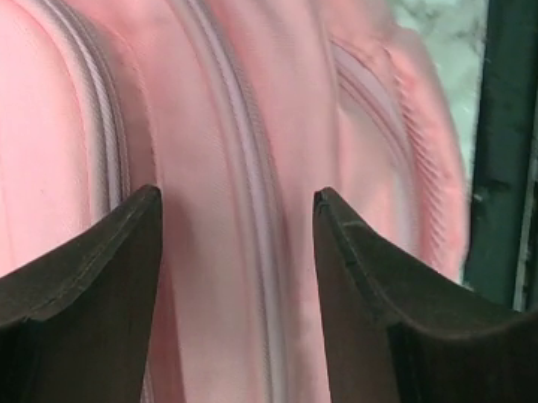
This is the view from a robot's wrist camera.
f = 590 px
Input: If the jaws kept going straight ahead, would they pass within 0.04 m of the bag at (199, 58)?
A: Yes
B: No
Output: A
